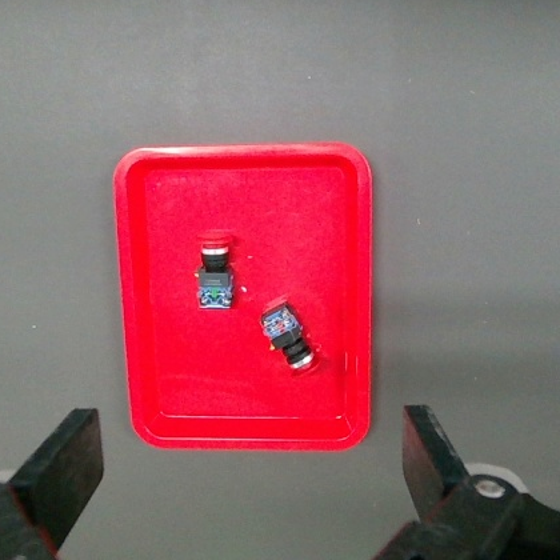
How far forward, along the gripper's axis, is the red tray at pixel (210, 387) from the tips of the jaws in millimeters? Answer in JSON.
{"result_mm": 419}
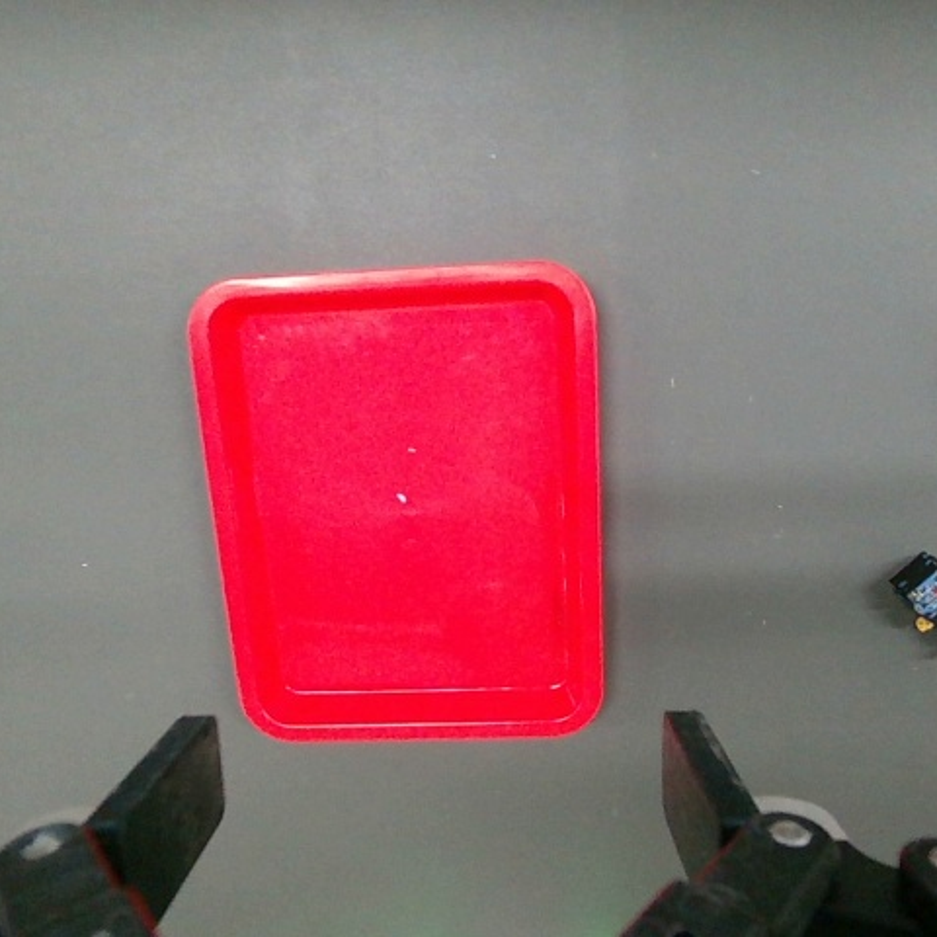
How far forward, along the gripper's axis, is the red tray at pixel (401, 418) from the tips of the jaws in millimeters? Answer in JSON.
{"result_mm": 370}
